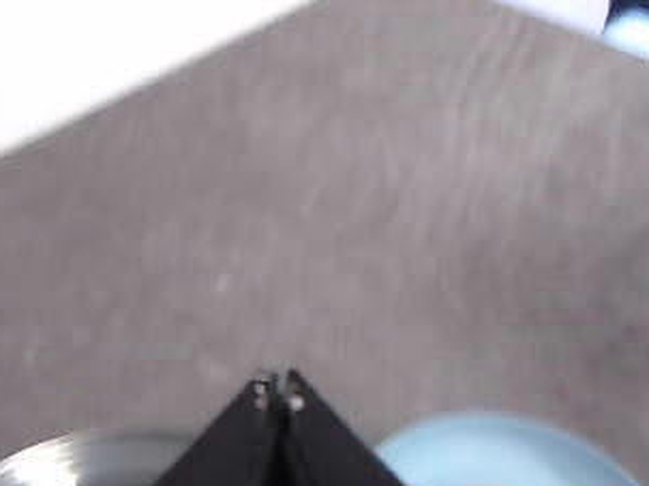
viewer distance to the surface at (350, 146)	91.2 cm
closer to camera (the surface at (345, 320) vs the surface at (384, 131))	the surface at (345, 320)
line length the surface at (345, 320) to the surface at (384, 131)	25.2 cm
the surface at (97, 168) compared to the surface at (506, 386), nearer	the surface at (506, 386)
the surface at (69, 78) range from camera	92.7 cm
